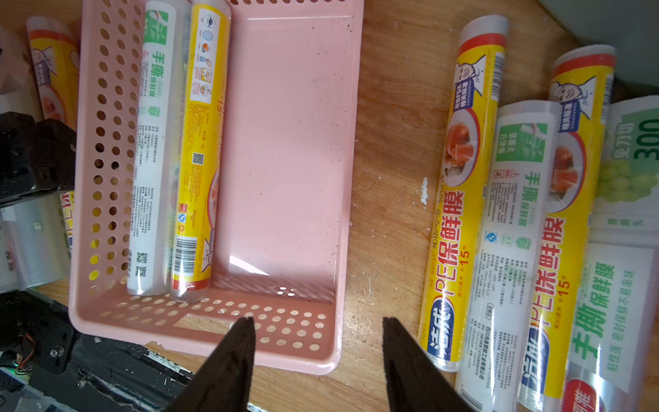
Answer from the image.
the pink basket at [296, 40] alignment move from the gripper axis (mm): 34 left, then 125 up
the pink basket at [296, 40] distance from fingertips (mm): 286
